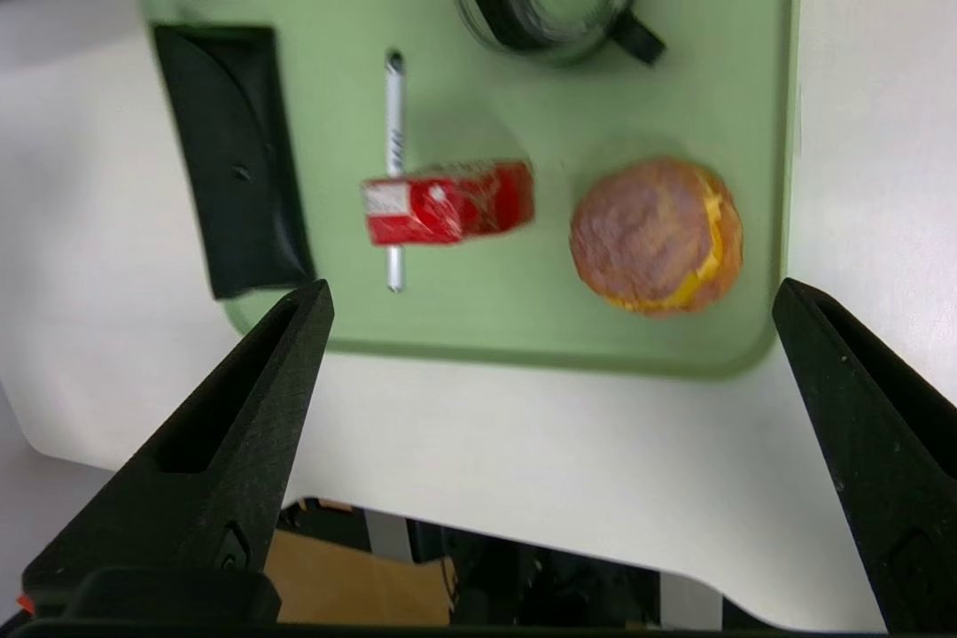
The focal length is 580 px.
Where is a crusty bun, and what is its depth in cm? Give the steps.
Pixel: (657, 222)
Edge pixels: (570, 236), (742, 236)
Apparent size = 742 − 570 = 172 px
Real size ≈ 7.6 cm
Depth = focal length × real size ÷ apparent size = 580 × 7.6 ÷ 172 = 25.6 cm
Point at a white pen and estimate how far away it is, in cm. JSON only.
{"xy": [396, 73], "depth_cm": 31.7}
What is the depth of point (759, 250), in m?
0.277
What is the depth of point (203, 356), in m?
0.481
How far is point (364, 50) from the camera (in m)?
0.325
